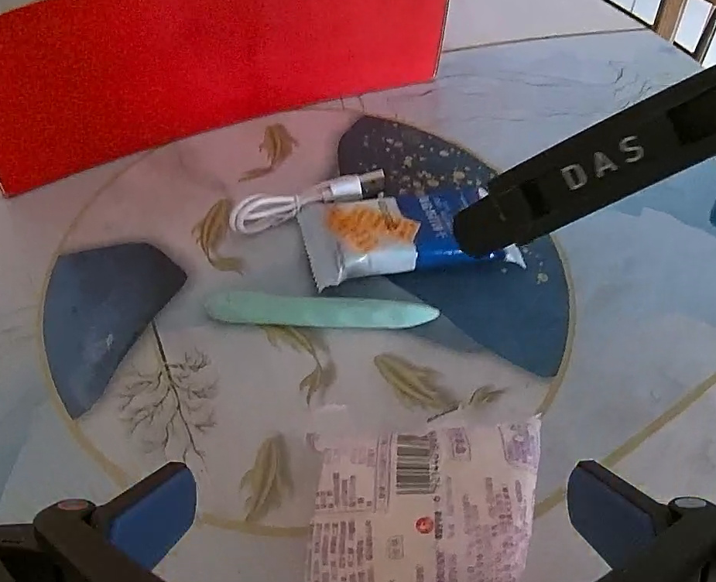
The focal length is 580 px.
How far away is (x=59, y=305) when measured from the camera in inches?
9.41

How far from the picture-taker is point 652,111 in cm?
12.2

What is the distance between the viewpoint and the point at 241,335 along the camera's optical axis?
0.766 feet

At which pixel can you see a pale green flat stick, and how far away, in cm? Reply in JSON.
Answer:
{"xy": [319, 313], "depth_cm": 23.7}

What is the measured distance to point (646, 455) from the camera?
8.11 inches

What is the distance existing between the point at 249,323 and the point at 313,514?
84mm

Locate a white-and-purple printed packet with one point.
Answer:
(428,533)

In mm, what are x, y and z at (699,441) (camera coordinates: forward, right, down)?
(210, 145, 62)

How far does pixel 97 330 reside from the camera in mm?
232

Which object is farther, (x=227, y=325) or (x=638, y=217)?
(x=638, y=217)

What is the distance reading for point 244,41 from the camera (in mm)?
284

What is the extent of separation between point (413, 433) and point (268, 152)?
0.18 m

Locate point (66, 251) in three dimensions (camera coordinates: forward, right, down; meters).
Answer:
(0.260, -0.143, -0.021)

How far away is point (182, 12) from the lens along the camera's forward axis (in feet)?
0.83

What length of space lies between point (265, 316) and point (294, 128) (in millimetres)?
138

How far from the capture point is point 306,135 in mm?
321

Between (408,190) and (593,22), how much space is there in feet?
1.09

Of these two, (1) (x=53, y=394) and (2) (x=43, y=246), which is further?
(2) (x=43, y=246)
